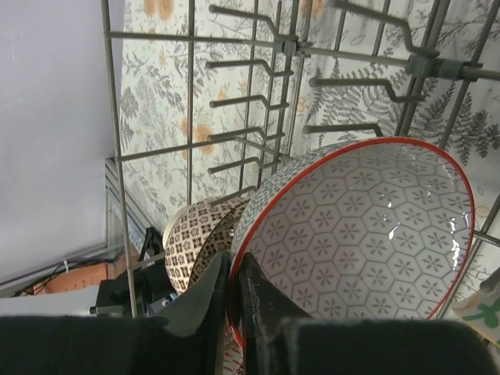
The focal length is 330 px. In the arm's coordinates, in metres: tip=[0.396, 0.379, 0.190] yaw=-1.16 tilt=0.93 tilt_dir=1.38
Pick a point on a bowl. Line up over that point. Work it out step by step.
Bowl: pixel (359, 229)
Spot straight below the gripper: (265, 235)
Error right in the picture ≈ 0.023 m
Error up in the picture ≈ -0.005 m
Picture right, in the arm's axes = (cos(yaw), sin(yaw)) = (cos(-1.16), sin(-1.16)) = (0.399, -0.917)
Picture up, in the arm's axes = (-sin(yaw), cos(yaw)) = (0.917, 0.399)
Move = error right × picture right + error up × picture up = 0.023 × (0.399, -0.917) + (-0.005) × (0.917, 0.399) = (0.005, -0.023) m
New position = tip + move = (0.396, 0.379) + (0.005, -0.023) = (0.401, 0.356) m
Length of the move = √(0.005² + (-0.023)²) = 0.024 m
Lined up before moving (within 0.02 m)? 0.024 ≥ 0.02, so no
